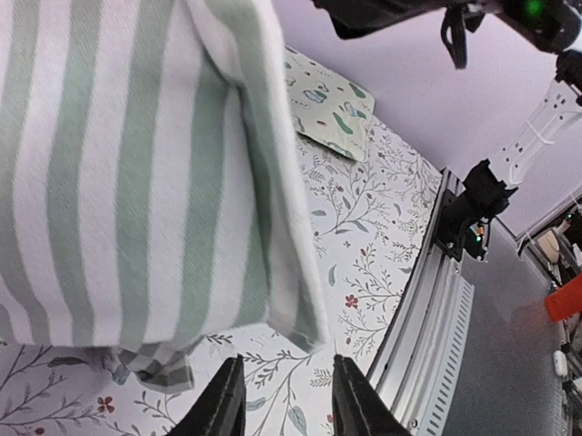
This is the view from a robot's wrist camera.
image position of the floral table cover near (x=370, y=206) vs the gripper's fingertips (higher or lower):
higher
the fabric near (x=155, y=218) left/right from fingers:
3 cm left
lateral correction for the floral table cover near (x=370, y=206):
right
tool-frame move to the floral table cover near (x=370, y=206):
12 cm right, 10 cm down, 36 cm forward
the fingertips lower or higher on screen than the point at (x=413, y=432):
higher
